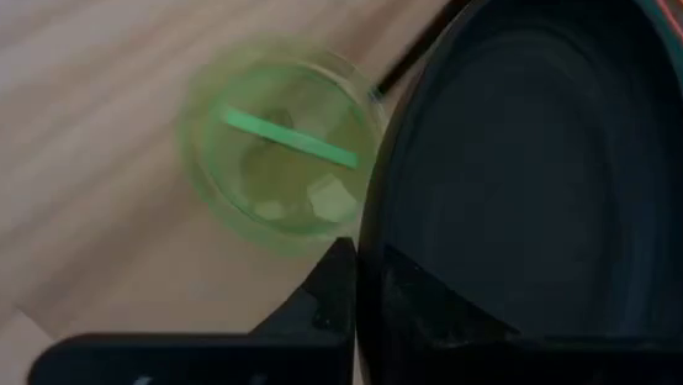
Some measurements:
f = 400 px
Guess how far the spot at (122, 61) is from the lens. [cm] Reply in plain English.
Estimated at 24.6cm.
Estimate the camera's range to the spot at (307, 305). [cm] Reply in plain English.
Roughly 6.8cm.
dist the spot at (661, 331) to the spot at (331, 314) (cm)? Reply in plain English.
~18.8cm
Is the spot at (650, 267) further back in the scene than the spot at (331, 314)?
Yep
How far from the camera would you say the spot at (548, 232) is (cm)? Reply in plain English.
Roughly 16.2cm from the viewpoint.
